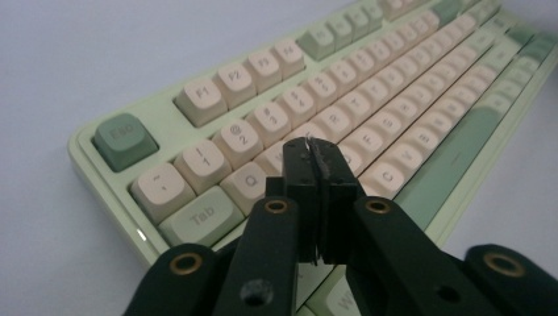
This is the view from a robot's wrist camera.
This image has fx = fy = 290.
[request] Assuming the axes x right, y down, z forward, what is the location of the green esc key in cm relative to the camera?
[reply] (-5.9, -0.6, 10.9)
